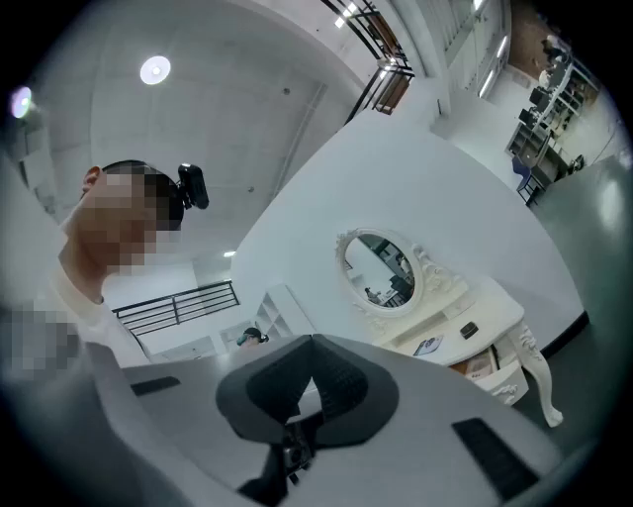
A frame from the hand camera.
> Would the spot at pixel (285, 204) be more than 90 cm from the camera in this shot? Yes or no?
Yes
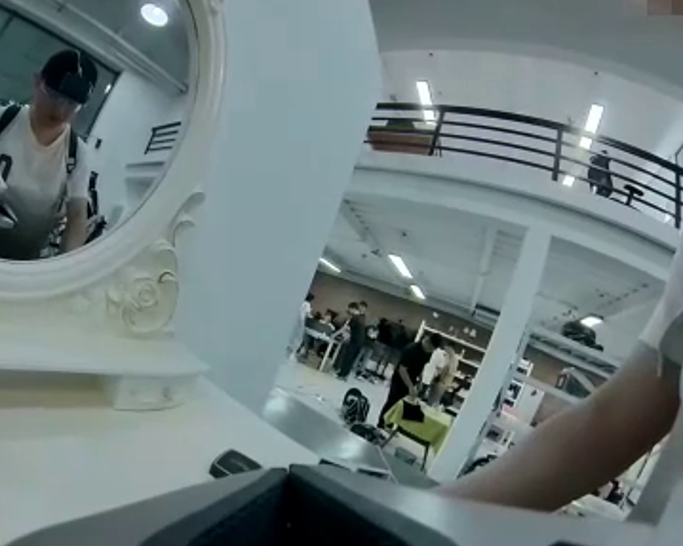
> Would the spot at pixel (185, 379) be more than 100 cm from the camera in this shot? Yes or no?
No
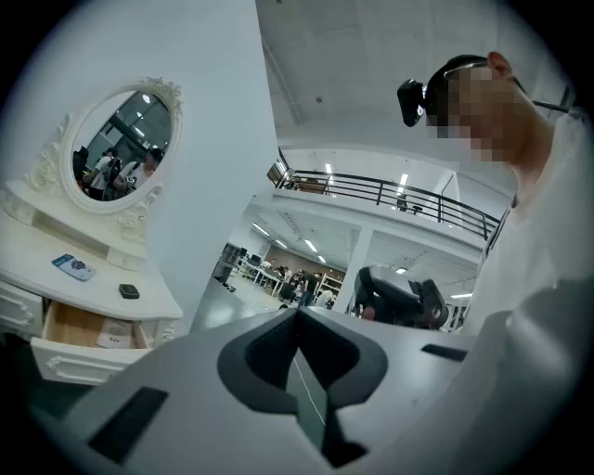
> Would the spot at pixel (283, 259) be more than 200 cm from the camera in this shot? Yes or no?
Yes
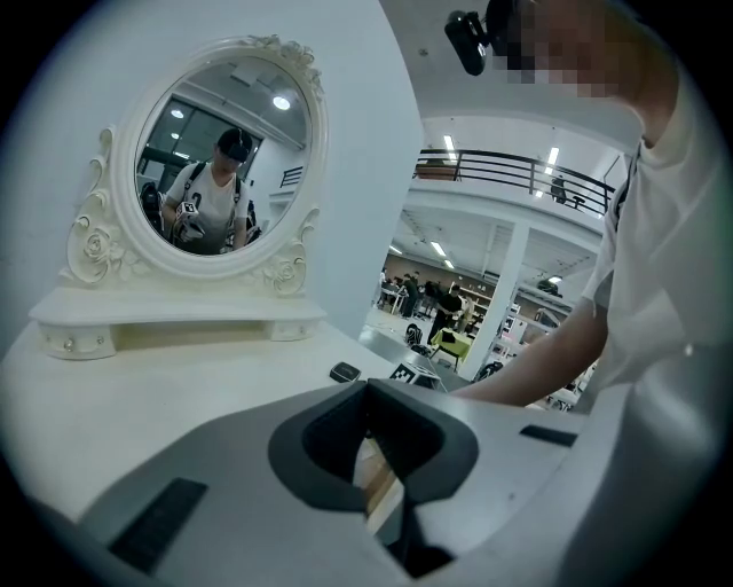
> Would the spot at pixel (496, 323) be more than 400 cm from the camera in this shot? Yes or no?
No
